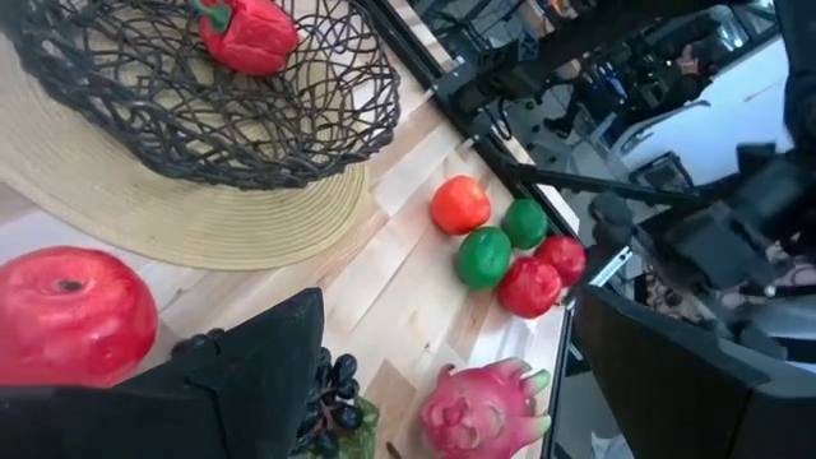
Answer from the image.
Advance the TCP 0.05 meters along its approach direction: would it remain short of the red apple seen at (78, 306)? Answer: yes
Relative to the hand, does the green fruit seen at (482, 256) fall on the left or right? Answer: right
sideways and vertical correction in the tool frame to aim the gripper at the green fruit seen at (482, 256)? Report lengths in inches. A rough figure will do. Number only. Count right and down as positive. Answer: 3, 6
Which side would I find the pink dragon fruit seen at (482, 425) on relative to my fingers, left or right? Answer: right
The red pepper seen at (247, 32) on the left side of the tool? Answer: yes
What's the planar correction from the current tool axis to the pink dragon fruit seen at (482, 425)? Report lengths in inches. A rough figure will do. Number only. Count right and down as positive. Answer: 2, 8
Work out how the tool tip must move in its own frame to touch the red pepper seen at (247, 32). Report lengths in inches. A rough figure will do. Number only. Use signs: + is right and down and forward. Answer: -6, -4, 13
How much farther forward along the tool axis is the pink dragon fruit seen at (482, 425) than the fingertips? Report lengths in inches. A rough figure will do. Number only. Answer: 7
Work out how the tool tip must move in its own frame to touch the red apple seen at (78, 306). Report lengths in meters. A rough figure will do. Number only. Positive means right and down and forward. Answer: -0.17, 0.05, 0.08
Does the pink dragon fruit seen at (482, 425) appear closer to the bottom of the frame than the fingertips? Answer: yes
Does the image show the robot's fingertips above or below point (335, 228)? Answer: below
